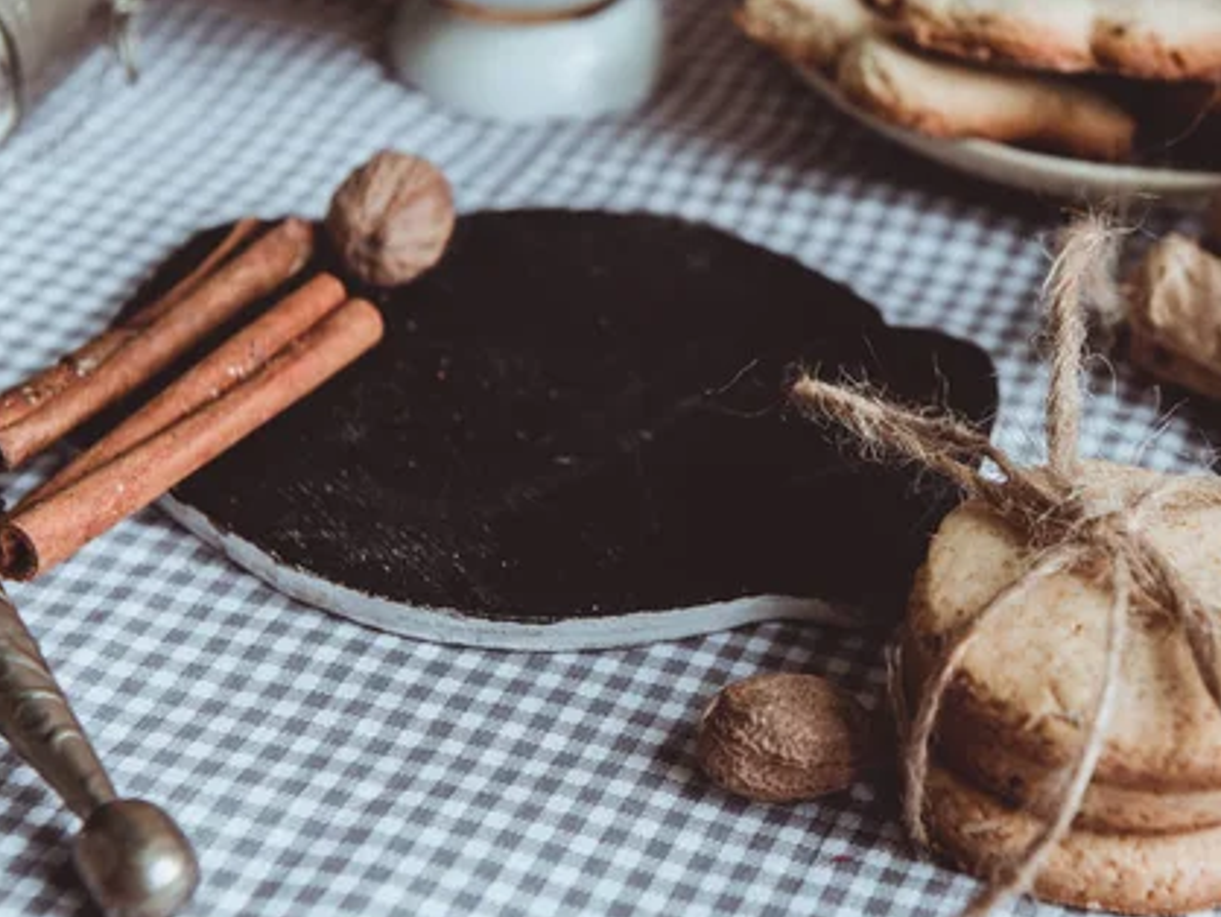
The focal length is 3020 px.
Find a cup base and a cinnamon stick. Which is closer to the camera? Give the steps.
Cup base: pixel (530, 59), depth ≈ 59.8 cm
Cinnamon stick: pixel (205, 381), depth ≈ 50.0 cm
Compare the depths: 50.0 < 59.8
Closer: cinnamon stick
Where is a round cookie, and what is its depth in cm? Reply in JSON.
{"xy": [1158, 667], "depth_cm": 42.4}
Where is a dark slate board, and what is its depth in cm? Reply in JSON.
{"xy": [591, 445], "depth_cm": 50.2}
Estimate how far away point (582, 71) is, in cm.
60.3
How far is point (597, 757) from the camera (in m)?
0.456
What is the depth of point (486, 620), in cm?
46.8
